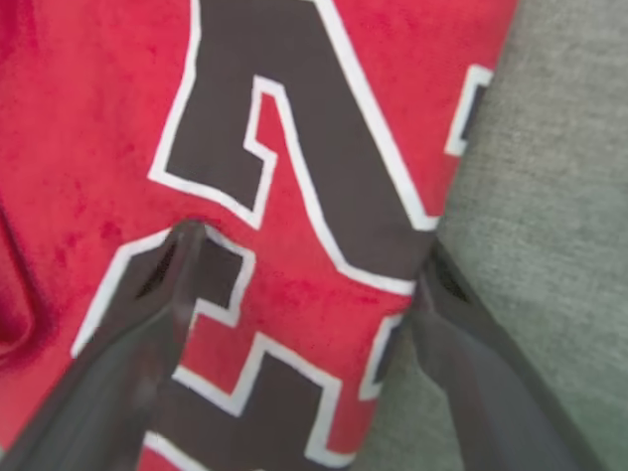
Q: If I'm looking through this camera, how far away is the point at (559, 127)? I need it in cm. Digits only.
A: 8.2
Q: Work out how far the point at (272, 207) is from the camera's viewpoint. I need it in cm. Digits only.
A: 9.6
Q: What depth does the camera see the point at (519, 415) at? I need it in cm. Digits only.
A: 6.9
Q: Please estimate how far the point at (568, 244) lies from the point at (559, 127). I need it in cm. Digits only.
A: 2.0
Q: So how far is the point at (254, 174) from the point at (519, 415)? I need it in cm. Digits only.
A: 6.0
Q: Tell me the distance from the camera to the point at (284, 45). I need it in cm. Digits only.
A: 8.9
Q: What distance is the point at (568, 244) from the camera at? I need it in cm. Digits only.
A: 8.4
